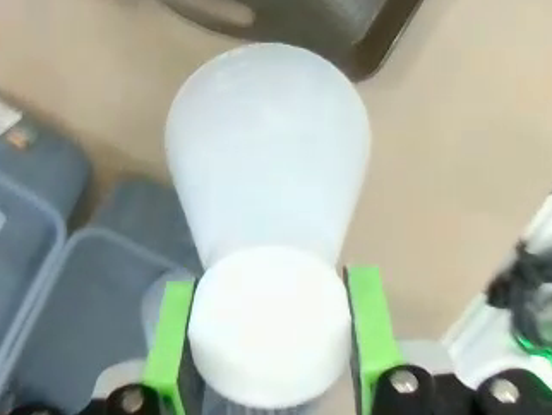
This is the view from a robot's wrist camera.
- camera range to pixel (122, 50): 0.472 m
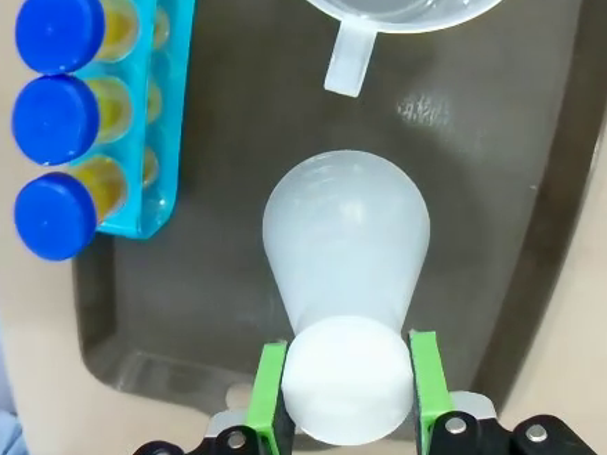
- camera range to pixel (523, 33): 0.242 m
